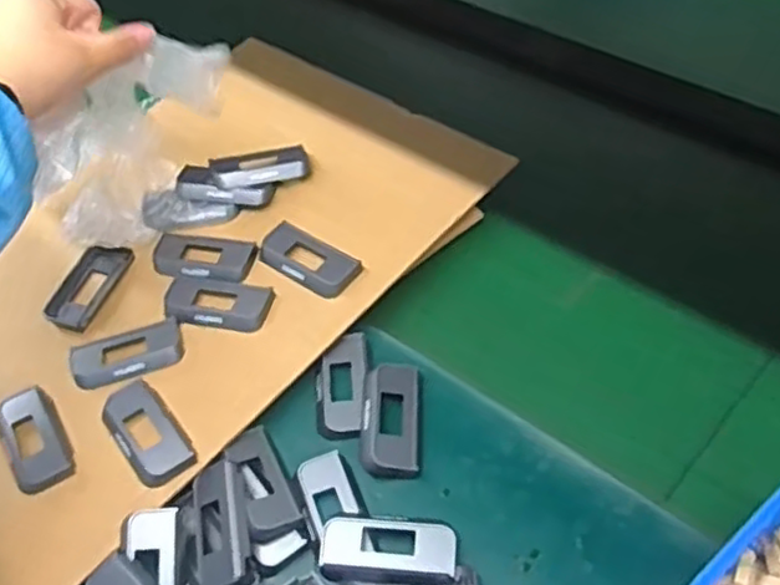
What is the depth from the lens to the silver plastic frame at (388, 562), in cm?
45.7
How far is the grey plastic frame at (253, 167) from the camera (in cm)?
62.5
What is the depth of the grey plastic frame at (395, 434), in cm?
50.6
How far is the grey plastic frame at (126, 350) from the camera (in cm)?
55.0
